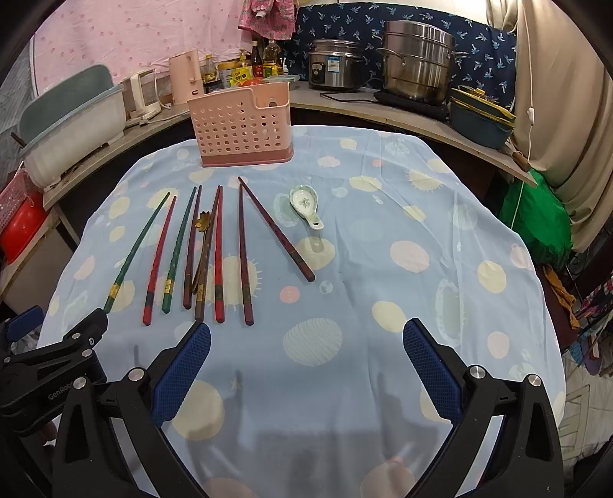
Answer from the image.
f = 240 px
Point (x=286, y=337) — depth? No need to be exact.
19 centimeters
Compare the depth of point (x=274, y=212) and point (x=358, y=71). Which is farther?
point (x=358, y=71)
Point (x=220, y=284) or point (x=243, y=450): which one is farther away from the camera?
point (x=220, y=284)
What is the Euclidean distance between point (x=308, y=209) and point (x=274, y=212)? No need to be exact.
5 centimeters
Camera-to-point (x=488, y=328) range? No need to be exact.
18 centimeters
